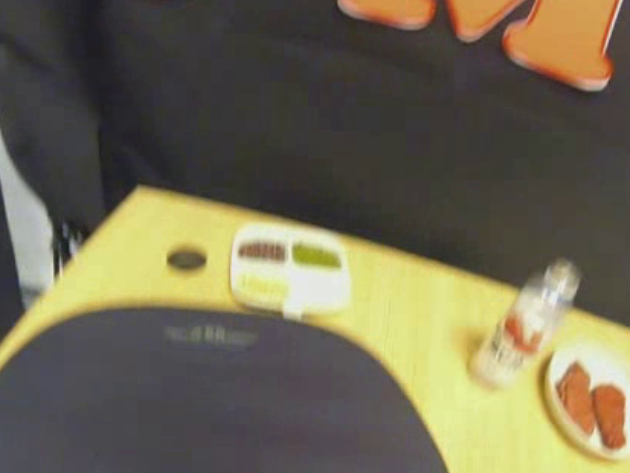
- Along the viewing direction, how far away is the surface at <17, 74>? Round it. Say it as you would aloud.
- Seventy-four centimetres
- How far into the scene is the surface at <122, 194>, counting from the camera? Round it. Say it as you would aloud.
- Ninety-two centimetres
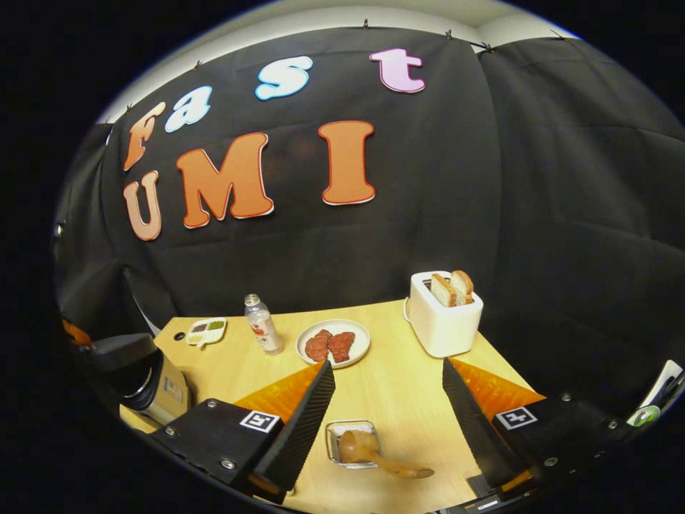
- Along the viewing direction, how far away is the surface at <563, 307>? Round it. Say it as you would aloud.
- Forty-three centimetres
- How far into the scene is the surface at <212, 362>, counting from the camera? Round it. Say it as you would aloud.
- Fifty-three centimetres
